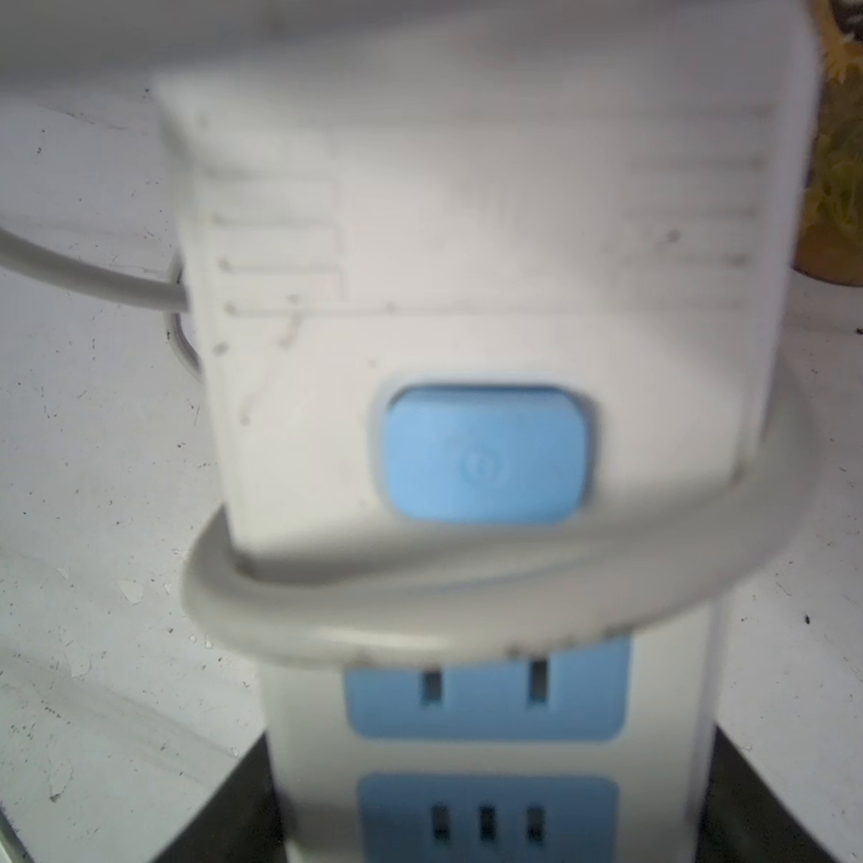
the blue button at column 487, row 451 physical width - 1.5 cm
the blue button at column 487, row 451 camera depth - 5.2 cm
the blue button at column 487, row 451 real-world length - 2.3 cm
